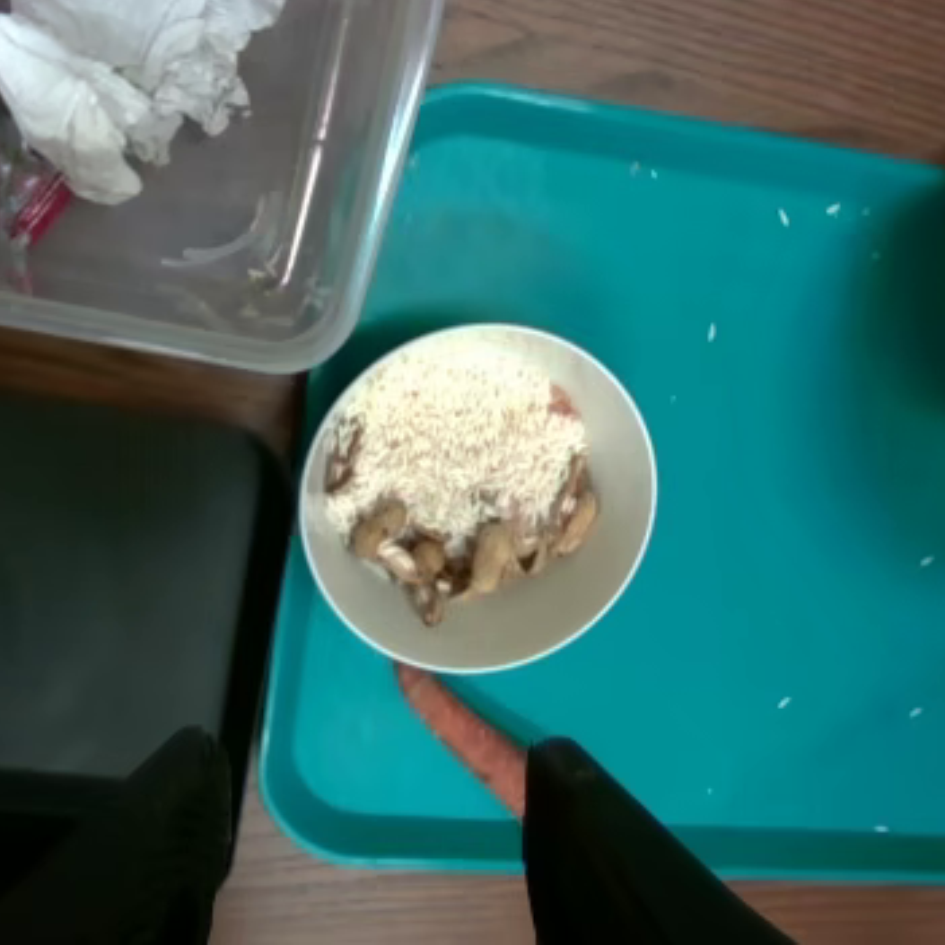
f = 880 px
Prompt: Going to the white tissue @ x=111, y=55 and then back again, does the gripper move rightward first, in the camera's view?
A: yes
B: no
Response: B: no

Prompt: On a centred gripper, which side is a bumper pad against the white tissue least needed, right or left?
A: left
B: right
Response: B: right

